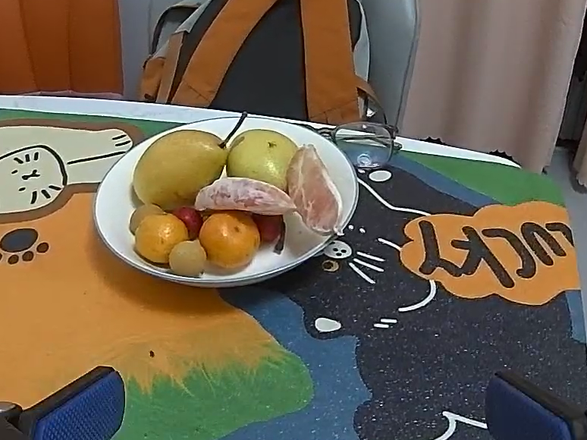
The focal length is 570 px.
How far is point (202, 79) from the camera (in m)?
0.796
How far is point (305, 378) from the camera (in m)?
0.356
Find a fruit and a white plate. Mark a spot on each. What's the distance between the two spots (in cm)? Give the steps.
Fruit: at (181, 161), depth ≈ 43.0 cm
White plate: at (114, 206), depth ≈ 44.5 cm
Offset in the image plane ≈ 6.8 cm
Depth offset = 44.5 − 43.0 = 1.5 cm
Distance = √(offset in the image plane² + depth offset²) = √(6.8² + 1.5²) = 7.0 cm
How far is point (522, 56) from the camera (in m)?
1.513
